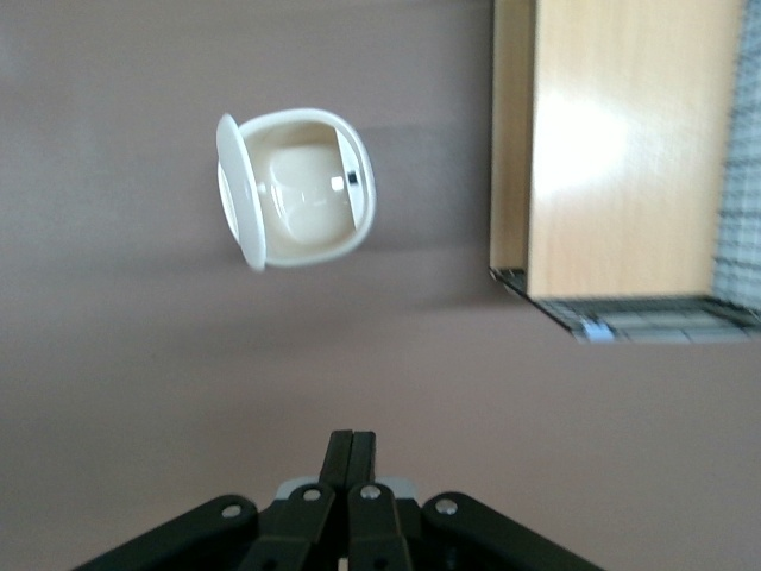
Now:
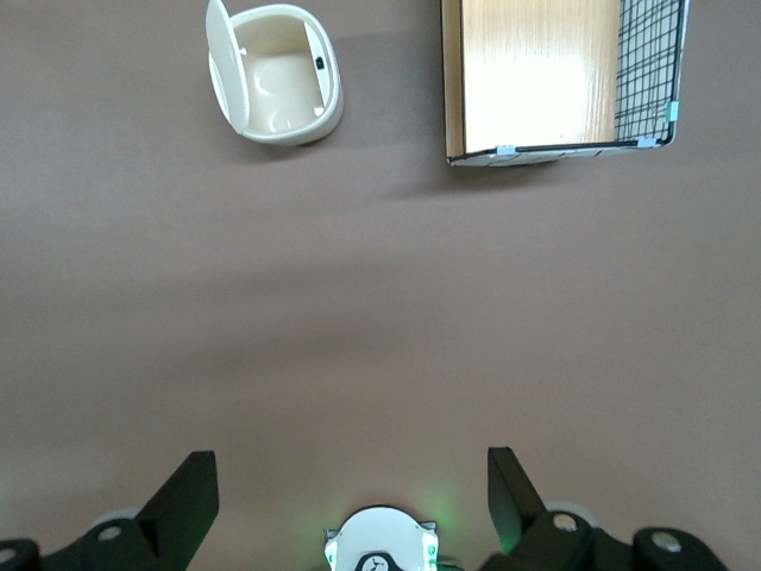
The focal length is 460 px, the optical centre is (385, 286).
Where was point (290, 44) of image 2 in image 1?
[313, 136]
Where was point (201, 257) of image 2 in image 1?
[197, 366]
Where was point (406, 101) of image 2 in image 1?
[445, 202]
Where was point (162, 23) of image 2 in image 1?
[165, 103]
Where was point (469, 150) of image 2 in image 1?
[534, 296]
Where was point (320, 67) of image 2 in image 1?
[352, 181]
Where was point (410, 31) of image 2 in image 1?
[454, 124]
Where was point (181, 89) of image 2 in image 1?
[183, 178]
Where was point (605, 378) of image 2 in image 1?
[661, 518]
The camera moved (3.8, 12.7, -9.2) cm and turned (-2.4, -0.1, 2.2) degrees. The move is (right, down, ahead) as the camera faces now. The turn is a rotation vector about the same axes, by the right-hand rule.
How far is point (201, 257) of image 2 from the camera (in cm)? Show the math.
Same point in image 1: (197, 366)
Lens distortion: small
Corrected for the turn = (197, 366) rotated by (2.4, 0.1, -2.2) degrees = (202, 353)
Disparity in y = 353 - 257 = 96 px
Pixels from centre = 353 - 286 = 67 px
Depth = (focal length * move down - pixels from centre * move ahead) / disparity = (460 * 12.7 - 67 * (-9.2)) / 96 = (5842 - (-616.4)) / 96 = 6458.4 / 96 = 67.3 cm
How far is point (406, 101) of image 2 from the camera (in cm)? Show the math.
Same point in image 1: (445, 202)
Lens distortion: small
Corrected for the turn = (445, 202) rotated by (2.4, 0.1, -2.2) degrees = (443, 180)
Disparity in y = 180 - 101 = 79 px
Pixels from centre = 180 - 286 = -106 px
Depth = (focal length * move down - pixels from centre * move ahead) / disparity = (460 * 12.7 - (-106) * (-9.2)) / 79 = (5842 - 975.2) / 79 = 4866.8 / 79 = 61.6 cm
